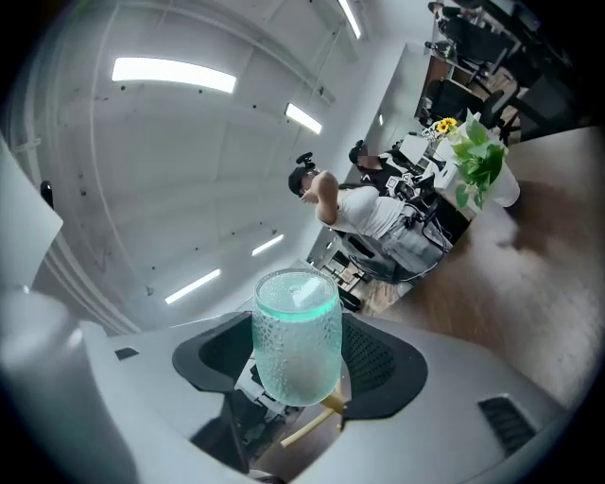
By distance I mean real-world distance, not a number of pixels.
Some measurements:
Distance of the spot at pixel column 233, row 233 relative to the spot at pixel column 248, row 147?
=> 2.16 meters
Tell me which of the spot at pixel column 248, row 147 and the spot at pixel column 233, row 233 sits nearer to the lens.
=> The spot at pixel column 248, row 147
Estimate how far from the lens the spot at pixel column 240, row 123 is.
=> 2.00 meters
